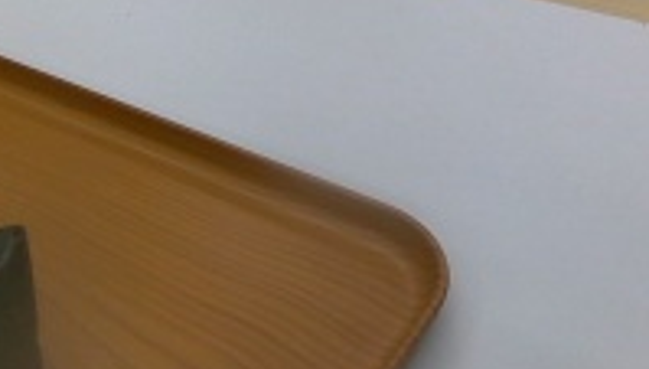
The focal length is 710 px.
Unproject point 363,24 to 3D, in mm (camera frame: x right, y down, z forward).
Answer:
(21, -86, 385)

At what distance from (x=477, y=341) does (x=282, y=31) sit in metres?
0.221

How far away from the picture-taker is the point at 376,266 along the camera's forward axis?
230 mm

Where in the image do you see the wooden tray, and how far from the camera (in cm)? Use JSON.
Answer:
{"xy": [102, 256], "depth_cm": 23.2}

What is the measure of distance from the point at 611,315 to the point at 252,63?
20.4cm

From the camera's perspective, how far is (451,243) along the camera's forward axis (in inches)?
9.59

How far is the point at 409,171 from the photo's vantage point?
27.7 centimetres

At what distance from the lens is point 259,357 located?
199mm

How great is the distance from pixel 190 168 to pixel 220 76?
0.079m

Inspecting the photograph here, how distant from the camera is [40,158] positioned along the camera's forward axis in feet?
0.906

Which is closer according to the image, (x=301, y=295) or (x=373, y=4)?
(x=301, y=295)

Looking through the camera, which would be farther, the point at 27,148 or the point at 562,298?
the point at 27,148

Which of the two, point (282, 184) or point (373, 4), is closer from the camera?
point (282, 184)

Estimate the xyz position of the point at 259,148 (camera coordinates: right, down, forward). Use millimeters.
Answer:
(-27, -14, 289)

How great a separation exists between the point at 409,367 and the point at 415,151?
10.9 centimetres

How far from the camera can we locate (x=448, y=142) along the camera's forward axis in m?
0.294

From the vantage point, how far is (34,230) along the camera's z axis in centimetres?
24.2

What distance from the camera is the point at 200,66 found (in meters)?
0.345
